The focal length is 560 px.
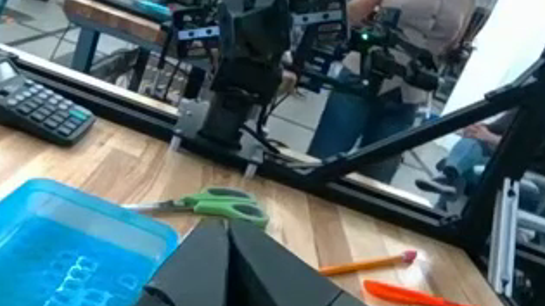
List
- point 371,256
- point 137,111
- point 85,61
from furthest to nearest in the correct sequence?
point 85,61
point 137,111
point 371,256

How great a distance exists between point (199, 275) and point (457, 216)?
0.771 m

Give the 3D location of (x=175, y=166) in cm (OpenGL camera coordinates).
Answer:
(-11.9, -1.7, -67.4)

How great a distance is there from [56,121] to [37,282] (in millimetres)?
288

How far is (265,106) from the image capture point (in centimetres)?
74.8

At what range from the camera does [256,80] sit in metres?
0.722

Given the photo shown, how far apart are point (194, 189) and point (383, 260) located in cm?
22.2

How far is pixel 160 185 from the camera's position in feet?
1.994

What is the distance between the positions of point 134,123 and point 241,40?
22.4 centimetres

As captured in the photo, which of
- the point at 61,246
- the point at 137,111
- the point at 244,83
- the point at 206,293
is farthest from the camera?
the point at 137,111

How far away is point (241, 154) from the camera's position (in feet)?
2.442

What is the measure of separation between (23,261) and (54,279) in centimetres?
2.7

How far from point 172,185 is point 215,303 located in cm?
56.1

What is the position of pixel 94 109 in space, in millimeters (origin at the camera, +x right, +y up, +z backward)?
(-245, 59, -745)

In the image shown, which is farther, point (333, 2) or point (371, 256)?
point (371, 256)

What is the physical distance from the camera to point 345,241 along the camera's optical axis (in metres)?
0.666

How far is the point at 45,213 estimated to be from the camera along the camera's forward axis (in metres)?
0.446

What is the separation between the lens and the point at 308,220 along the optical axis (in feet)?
2.245

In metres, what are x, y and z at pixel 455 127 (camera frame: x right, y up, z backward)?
(0.225, 0.033, -0.745)

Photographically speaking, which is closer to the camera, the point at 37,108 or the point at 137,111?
the point at 37,108

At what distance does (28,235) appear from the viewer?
0.413 m

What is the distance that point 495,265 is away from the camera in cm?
73.3

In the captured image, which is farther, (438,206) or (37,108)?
(438,206)
